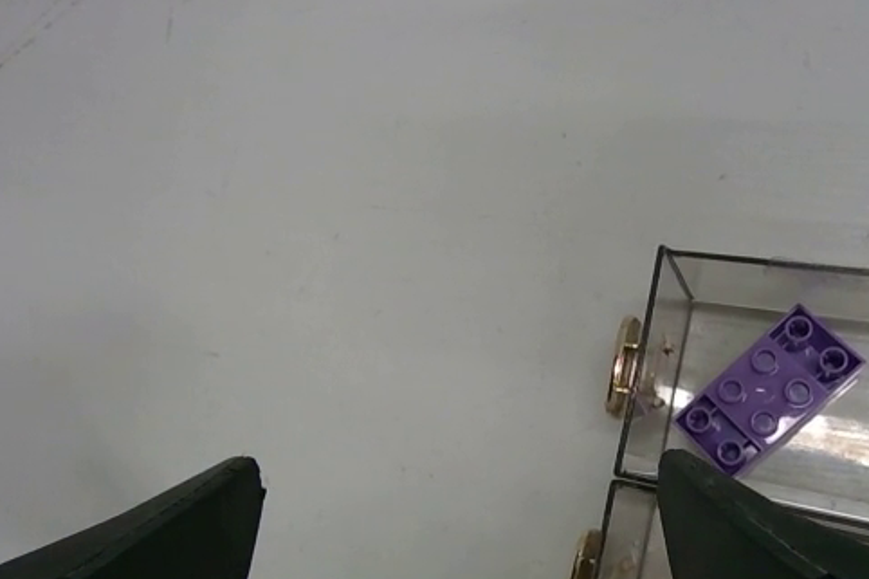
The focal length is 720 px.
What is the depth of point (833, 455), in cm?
26.3
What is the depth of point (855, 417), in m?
0.26
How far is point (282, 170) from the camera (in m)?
0.40
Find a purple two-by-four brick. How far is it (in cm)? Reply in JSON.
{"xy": [797, 367], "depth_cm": 25.5}
